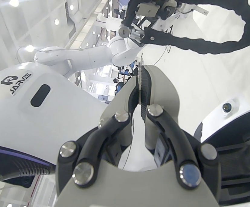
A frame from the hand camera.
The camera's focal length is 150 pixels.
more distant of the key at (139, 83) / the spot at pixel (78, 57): The spot at pixel (78, 57).
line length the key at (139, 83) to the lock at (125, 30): 16.8 cm.
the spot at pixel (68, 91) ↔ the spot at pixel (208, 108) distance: 123.5 cm.
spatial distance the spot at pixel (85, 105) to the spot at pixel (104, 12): 644.0 cm.
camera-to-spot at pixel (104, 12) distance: 556.8 cm.
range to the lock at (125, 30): 23.6 cm.
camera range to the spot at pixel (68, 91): 44.4 cm.
